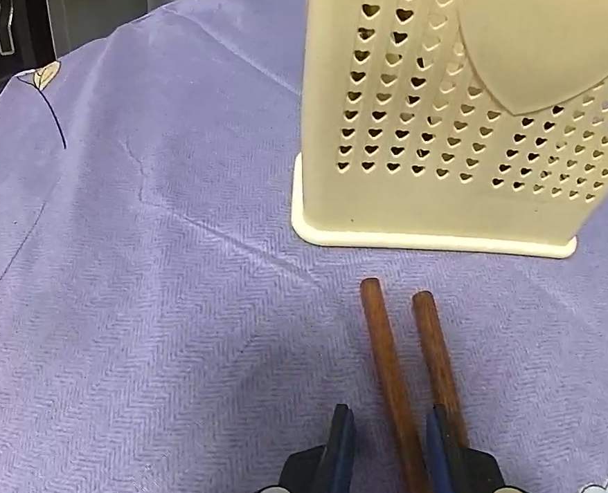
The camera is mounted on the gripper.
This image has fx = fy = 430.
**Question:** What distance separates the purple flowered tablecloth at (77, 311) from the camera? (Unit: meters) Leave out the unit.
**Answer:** 0.145

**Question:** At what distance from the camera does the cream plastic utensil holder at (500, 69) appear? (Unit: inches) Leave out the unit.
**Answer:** 4.2

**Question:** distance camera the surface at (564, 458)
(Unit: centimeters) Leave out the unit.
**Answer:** 11.1

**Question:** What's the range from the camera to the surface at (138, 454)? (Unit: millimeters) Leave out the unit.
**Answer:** 113

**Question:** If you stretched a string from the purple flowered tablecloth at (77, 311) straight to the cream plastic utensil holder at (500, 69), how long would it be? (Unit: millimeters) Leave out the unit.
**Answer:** 164

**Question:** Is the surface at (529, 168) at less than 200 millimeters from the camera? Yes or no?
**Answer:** yes

